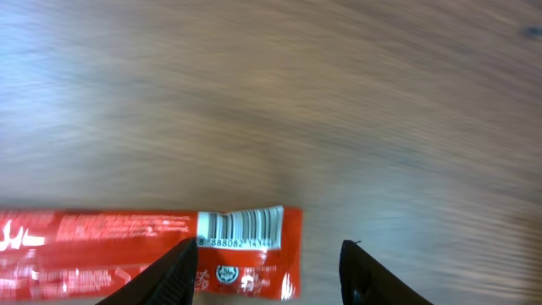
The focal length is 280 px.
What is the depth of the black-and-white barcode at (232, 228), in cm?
10.0
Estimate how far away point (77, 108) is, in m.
0.095
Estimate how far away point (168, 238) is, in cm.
9.2
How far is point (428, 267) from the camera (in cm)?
12.9
